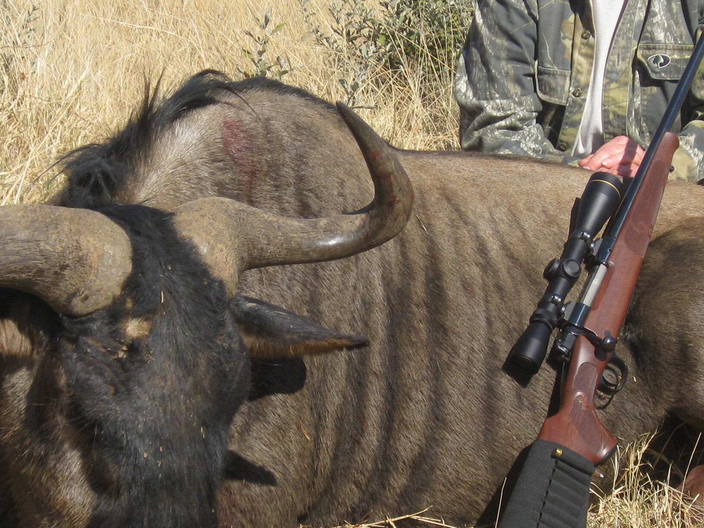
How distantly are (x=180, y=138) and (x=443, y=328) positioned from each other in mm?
950

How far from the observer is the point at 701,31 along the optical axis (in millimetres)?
3739

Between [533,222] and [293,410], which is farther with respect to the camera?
[533,222]

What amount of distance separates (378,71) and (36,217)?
4.00 meters

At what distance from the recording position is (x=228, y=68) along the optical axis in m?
6.25

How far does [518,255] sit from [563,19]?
3.95ft

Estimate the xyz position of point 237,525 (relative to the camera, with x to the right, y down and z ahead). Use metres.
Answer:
(-0.29, 0.68, 2.95)

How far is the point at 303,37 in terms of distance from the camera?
6.62 meters

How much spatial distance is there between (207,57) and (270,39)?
17.4 inches

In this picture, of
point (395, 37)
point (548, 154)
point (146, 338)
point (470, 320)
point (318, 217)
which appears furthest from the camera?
point (395, 37)

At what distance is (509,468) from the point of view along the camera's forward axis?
330cm

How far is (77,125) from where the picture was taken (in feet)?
17.2

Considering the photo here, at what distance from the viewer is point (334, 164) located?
3.20 meters

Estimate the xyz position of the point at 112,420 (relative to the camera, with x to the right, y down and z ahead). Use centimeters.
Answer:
(-47, 31, 226)

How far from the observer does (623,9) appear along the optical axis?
4.06m

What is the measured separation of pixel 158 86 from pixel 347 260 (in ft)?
2.35

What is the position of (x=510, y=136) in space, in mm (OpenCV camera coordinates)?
(605, -486, 4168)

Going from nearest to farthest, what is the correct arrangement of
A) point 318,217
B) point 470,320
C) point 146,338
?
point 146,338, point 318,217, point 470,320

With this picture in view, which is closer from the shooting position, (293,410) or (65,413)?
(65,413)

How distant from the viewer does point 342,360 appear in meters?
3.14

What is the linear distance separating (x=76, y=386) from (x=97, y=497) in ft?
0.78

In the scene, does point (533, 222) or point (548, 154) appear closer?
point (533, 222)

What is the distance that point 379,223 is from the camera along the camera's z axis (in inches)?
101
